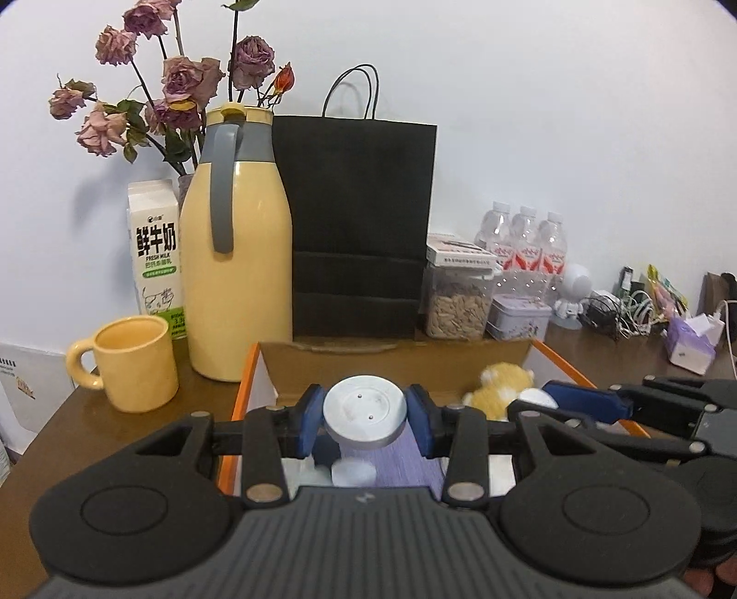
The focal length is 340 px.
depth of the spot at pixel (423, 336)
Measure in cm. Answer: About 54.6 centimeters from the camera.
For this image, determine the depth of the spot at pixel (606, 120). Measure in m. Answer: 0.543 meters.
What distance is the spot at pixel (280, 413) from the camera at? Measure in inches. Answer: 4.1 inches, roughly.
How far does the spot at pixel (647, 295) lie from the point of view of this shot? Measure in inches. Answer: Roughly 23.8 inches from the viewpoint.
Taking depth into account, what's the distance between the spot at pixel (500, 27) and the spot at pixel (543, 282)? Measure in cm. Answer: Straight line: 52.4 centimeters.
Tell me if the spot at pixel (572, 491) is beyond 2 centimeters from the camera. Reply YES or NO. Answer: YES.
